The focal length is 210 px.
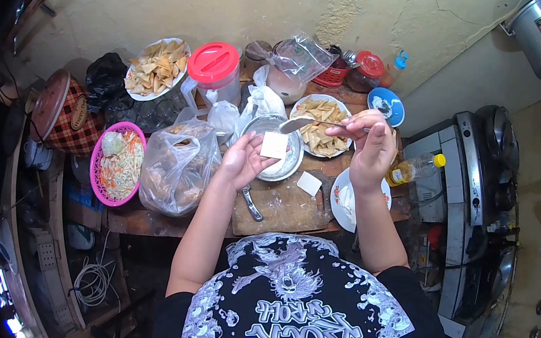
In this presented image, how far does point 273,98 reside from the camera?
577 millimetres

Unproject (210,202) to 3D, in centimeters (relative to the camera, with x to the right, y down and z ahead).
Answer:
(-10.6, 5.8, 35.4)

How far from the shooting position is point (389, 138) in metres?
0.226

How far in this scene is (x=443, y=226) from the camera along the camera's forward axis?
3.870 feet

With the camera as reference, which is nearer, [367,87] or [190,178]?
[190,178]

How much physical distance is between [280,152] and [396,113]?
1.700ft

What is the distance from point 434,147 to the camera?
1.101 meters

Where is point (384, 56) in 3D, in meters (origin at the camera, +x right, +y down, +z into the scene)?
(0.405, -0.418, 0.596)

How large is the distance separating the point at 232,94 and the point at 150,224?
48.1 cm

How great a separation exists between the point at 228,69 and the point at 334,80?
0.380m

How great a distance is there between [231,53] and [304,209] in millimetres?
470

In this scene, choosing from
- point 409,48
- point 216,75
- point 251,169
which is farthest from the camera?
point 409,48

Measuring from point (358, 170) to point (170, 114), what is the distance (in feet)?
1.912

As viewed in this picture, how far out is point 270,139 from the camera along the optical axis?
0.421 meters

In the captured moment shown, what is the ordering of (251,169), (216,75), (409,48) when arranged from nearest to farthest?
1. (251,169)
2. (216,75)
3. (409,48)

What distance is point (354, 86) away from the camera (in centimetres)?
66.6

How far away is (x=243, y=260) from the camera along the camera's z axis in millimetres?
320

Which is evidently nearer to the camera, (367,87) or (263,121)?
(263,121)

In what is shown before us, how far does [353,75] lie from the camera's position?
0.619 metres

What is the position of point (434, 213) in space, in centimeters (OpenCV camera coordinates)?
(128.4, 35.7, 123.9)

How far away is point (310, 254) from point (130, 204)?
59.5cm

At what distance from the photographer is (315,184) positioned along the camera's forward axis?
0.603m

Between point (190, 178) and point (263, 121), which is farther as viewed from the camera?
point (263, 121)
